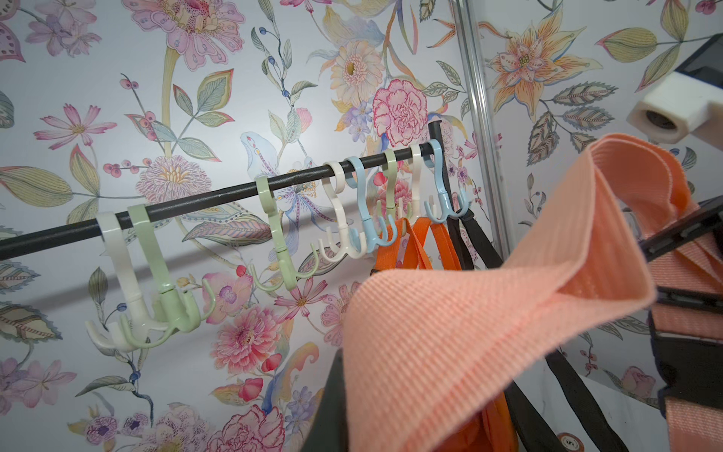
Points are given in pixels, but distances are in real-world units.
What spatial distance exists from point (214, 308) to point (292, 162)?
0.29 m

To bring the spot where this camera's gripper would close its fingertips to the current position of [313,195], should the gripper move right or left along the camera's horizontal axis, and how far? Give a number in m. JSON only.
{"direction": "left", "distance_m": 0.094}

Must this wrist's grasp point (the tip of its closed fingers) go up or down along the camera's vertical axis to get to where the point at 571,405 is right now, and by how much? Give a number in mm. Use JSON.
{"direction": "down", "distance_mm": 166}

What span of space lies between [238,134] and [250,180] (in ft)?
0.27

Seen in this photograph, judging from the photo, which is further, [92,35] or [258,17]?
[258,17]

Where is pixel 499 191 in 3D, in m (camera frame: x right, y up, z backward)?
(0.400, 0.077, -0.718)

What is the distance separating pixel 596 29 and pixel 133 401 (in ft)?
3.30

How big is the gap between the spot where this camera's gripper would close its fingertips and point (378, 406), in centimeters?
3.1

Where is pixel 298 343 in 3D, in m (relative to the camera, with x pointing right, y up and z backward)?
(-0.121, -0.232, -0.509)

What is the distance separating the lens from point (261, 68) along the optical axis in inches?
19.00

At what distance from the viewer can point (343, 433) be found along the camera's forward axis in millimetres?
61

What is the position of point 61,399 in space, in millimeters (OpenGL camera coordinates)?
(-418, -237, -357)

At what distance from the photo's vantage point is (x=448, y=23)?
67.5 cm

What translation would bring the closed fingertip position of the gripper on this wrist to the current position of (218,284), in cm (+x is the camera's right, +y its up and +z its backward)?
(-24.8, -5.6, -35.5)

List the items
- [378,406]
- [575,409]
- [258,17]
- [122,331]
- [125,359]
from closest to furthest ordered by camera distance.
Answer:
[378,406] < [122,331] < [575,409] < [125,359] < [258,17]

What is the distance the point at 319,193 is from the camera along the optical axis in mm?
534

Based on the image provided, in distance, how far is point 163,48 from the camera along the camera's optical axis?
0.42m

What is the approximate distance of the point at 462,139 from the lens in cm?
70.3

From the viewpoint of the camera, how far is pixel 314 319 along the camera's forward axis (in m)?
0.53

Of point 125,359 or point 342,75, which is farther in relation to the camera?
point 342,75

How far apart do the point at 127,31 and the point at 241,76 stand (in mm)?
164

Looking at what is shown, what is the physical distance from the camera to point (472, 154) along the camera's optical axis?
28.32 inches

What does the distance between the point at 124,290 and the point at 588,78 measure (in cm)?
81.1

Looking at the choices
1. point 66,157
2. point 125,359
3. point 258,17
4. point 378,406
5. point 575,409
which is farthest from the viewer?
point 258,17

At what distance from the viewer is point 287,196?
0.51m

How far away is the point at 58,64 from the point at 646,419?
1.14m

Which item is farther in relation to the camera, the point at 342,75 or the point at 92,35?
the point at 342,75
